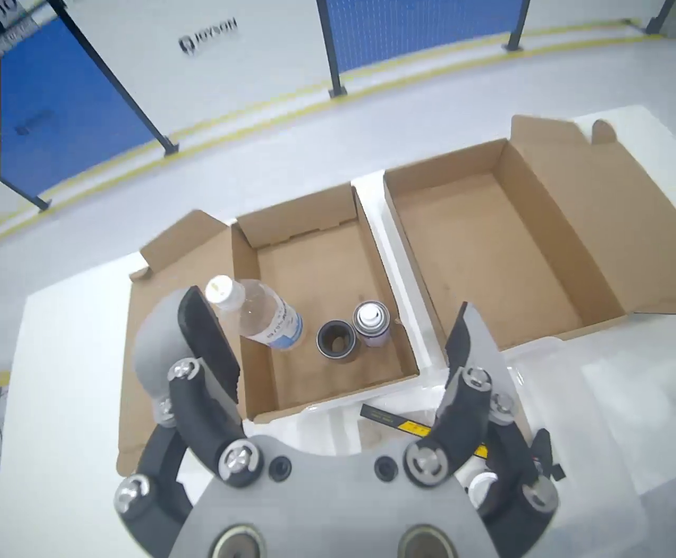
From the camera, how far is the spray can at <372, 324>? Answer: I'd say 285mm.
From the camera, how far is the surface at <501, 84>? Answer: I'd say 1668mm.
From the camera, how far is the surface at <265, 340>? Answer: I'd say 317mm.
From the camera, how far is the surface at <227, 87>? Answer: I'd say 1853mm.
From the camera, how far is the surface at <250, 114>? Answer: I'd say 2061mm.
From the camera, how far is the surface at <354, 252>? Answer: I'd say 440mm.
